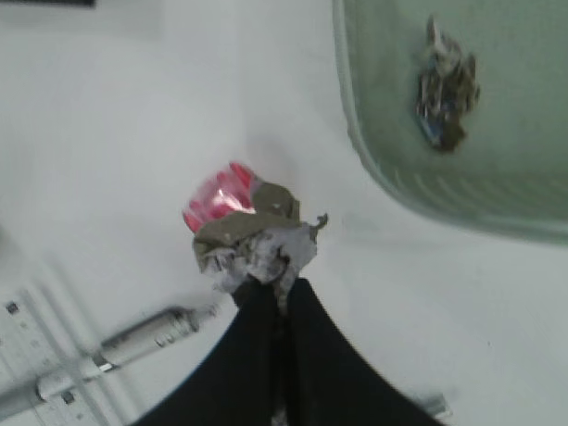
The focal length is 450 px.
please estimate depth for pixel (80, 156)
Round it.

Its depth is about 0.23 m.

Tell which is farther away: pixel (294, 287) or pixel (126, 360).

I'd go with pixel (126, 360).

How far from pixel (294, 287) is pixel (43, 10)? Round it.

Roughly 0.20 m in a straight line.

What depth would a depth sensor at the camera report for pixel (43, 10)? Round it.

It's about 0.22 m away.

distance from camera to pixel (119, 418)? Round it.

The depth is 0.24 m.

How far is pixel (76, 393) from me, looking through this camera? Round it.

0.23 m or so.

Tell me how far it is between pixel (76, 393) and pixel (126, 360). Round it.

approx 0.03 m

Depth reading at pixel (237, 241)? Round it.

0.12 m, roughly.

